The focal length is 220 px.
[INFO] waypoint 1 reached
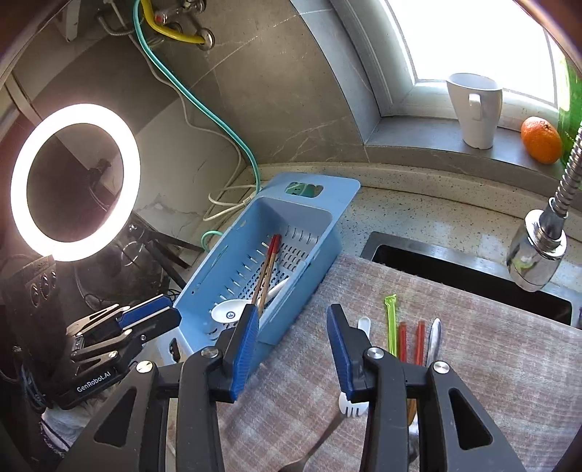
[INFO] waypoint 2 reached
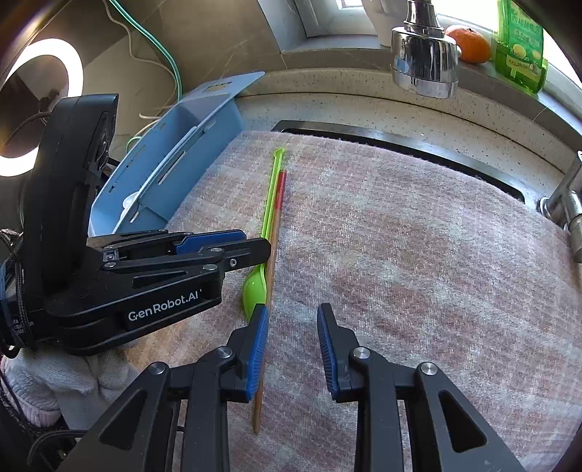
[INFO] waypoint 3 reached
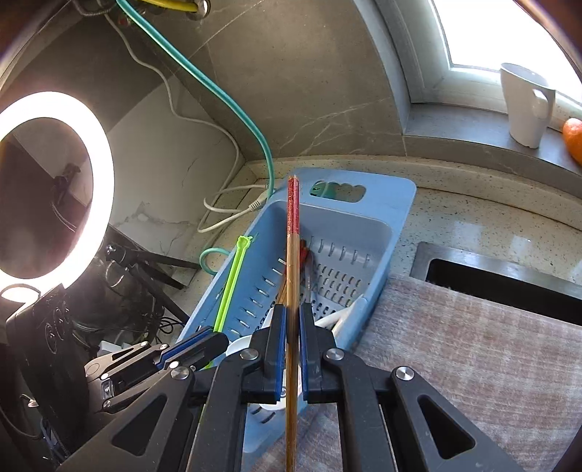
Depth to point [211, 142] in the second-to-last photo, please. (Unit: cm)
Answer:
approximately 24.6 cm
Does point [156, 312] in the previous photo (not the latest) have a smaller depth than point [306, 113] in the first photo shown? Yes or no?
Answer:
yes
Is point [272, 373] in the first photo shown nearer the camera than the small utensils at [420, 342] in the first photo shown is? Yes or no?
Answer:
no
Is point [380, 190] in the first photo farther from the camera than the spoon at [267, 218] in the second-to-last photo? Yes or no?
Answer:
yes
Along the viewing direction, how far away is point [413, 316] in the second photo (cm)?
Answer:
approximately 12.3 cm
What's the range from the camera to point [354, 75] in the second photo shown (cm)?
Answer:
approximately 25.5 cm
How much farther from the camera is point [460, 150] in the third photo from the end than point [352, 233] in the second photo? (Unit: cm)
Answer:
6.7 cm
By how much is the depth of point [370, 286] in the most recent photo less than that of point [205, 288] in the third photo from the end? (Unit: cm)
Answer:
18.8 cm
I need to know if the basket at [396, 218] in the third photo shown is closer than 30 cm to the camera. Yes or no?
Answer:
yes
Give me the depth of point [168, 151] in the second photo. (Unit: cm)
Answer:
approximately 33.7 cm
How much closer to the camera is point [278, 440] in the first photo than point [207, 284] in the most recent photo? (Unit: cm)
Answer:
20.9 cm
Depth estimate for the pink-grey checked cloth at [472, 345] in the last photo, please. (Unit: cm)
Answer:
approximately 14.3 cm
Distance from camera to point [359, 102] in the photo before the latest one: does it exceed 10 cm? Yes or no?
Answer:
yes
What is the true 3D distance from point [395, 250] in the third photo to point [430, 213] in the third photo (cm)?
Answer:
approximately 7.9 cm
